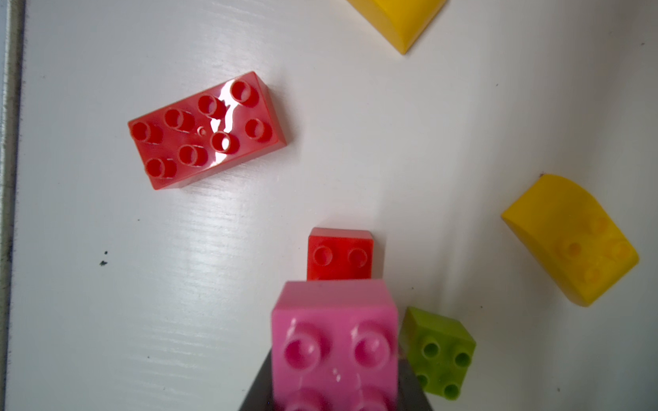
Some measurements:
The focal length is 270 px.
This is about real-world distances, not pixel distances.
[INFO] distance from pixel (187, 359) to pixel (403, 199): 0.150 m
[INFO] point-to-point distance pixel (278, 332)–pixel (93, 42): 0.164 m
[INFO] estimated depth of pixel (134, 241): 0.147 m
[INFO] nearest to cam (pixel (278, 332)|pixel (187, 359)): pixel (278, 332)
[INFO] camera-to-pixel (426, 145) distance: 0.138 m
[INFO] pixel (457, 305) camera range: 0.148 m
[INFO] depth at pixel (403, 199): 0.141 m
